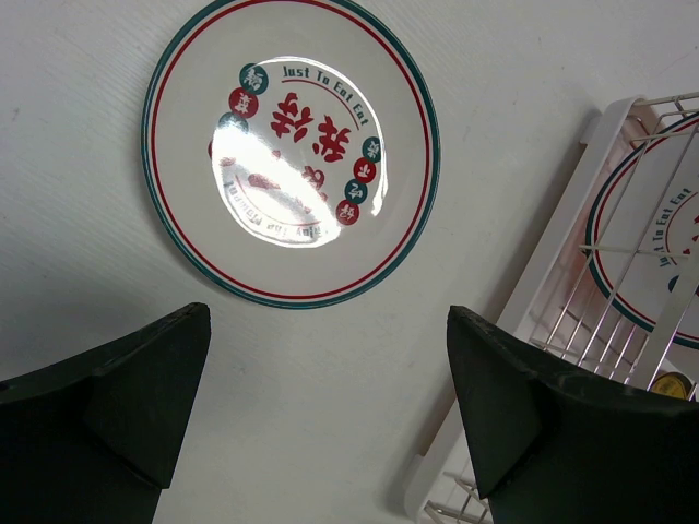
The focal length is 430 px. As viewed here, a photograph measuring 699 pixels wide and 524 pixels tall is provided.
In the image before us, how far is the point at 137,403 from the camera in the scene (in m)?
0.098

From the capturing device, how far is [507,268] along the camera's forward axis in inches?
15.29

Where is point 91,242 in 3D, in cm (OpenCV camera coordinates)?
(-14.4, -1.3, 24.5)

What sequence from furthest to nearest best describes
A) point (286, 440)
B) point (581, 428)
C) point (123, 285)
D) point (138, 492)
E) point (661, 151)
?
point (661, 151), point (286, 440), point (123, 285), point (138, 492), point (581, 428)

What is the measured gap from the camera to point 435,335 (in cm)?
36.5

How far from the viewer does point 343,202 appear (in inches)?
12.00

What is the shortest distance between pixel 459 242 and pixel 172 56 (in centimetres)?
25.0

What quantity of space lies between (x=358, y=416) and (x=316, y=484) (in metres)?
0.062

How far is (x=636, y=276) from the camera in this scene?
32.3 centimetres

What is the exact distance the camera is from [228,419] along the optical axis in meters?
0.297

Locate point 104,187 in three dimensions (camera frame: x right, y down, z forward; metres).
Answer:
(-0.136, -0.045, 0.243)

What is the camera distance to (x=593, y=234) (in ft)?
1.152

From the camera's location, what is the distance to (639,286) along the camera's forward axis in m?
0.318

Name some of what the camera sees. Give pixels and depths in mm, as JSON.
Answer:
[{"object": "teal-rimmed white plate", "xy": [655, 258], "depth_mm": 324}]

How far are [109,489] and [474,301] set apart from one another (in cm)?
33.5

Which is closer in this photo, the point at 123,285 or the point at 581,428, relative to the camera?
the point at 581,428

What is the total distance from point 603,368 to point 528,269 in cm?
17.7

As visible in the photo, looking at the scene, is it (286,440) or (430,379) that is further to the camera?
(430,379)
